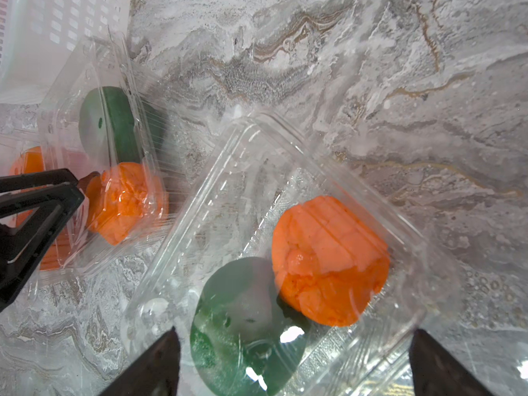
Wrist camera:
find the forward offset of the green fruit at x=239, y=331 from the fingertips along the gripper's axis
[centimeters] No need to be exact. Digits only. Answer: 3
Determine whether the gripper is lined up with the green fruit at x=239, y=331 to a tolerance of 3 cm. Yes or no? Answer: No.
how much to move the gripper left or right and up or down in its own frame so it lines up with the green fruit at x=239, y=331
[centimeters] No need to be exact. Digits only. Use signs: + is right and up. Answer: -3, -3
